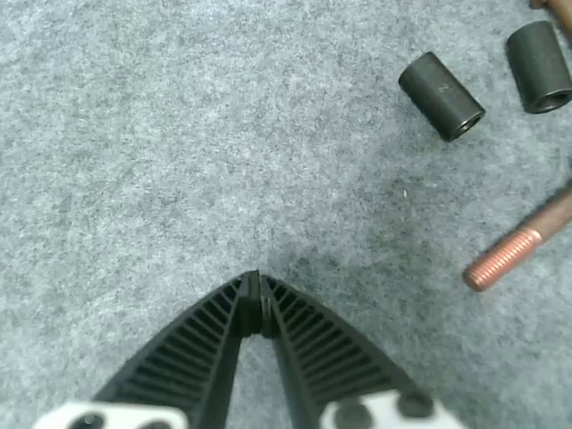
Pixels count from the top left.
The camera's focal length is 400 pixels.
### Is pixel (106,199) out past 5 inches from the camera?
yes

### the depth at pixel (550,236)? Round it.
about 6 inches

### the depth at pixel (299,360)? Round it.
about 4 inches

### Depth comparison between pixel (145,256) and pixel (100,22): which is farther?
pixel (100,22)

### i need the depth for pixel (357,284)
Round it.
about 6 inches

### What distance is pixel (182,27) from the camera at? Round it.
about 8 inches

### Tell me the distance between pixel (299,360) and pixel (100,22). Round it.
about 7 inches

